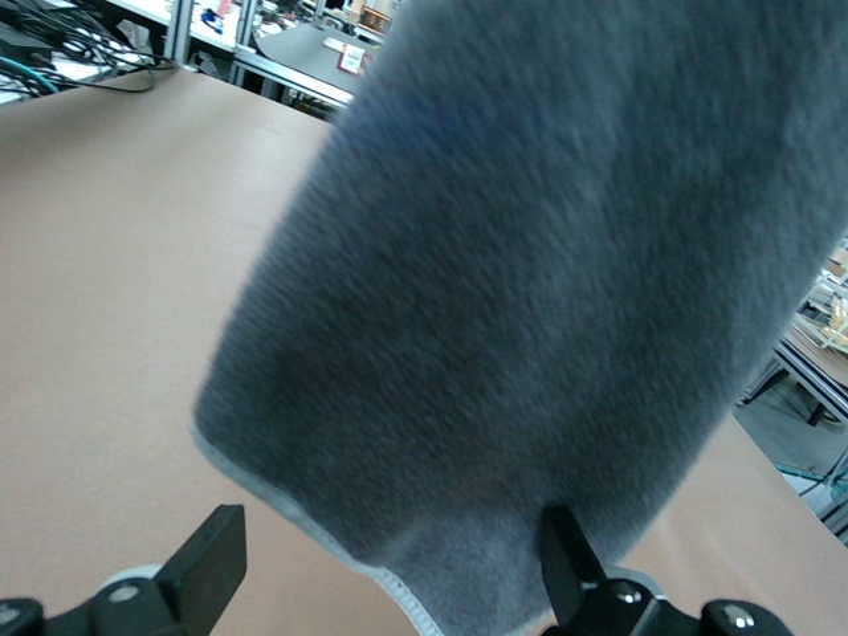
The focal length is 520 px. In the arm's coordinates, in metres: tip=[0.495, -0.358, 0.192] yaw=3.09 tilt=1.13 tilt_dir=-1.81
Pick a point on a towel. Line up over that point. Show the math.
Towel: at (530, 265)
Going straight down, the gripper lands at: (395, 517)
Error right in the picture ~ -0.001 m
Error up in the picture ~ -0.001 m
Picture right, in the arm's axes = (cos(yaw), sin(yaw)) = (cos(3.09), sin(3.09)) = (-0.999, 0.052)
Picture up, in the arm's axes = (-sin(yaw), cos(yaw)) = (-0.052, -0.999)
Move = error right * picture right + error up * picture up = -0.001 * (-0.999, 0.052) + (-0.001) * (-0.052, -0.999) = (0.001, 0.001) m
Target = tip + move = (0.495, -0.358) + (0.001, 0.001) = (0.496, -0.357) m
Length of the move = sqrt(0.001**2 + 0.001**2) = 0.001 m
Lined up before the move (within 0.02 m)? 0.001 < 0.02, so yes
